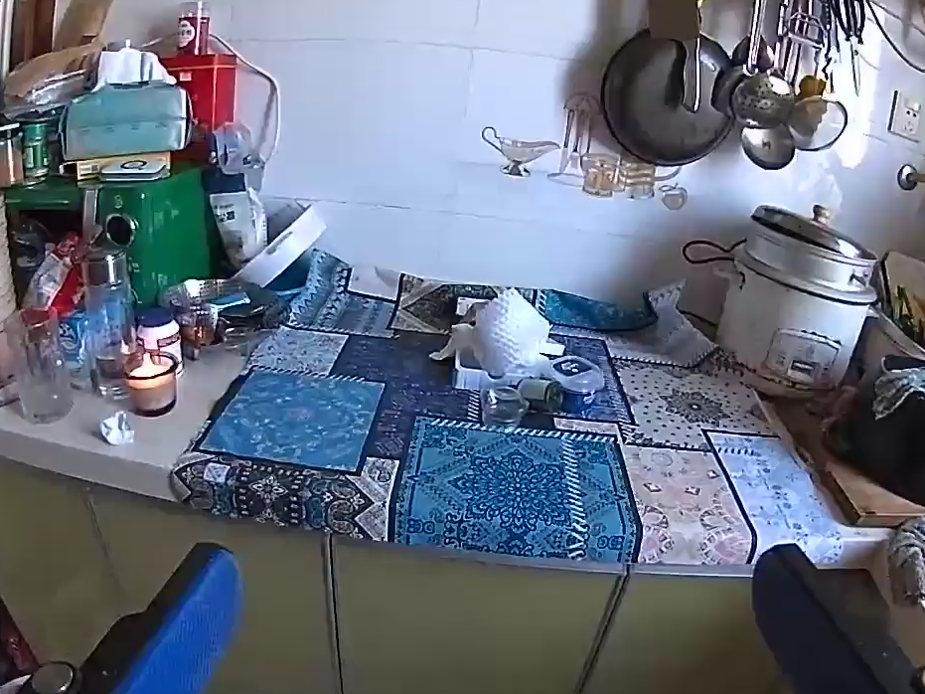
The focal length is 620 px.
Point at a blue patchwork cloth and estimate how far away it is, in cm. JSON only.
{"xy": [517, 492], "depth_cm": 61.6}
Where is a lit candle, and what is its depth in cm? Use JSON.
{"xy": [151, 383], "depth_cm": 62.1}
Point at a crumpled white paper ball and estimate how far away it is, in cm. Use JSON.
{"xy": [116, 430], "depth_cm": 57.6}
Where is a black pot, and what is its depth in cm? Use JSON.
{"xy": [919, 437], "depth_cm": 61.4}
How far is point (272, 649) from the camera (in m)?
0.72
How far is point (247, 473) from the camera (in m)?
0.58
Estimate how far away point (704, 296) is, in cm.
103.6
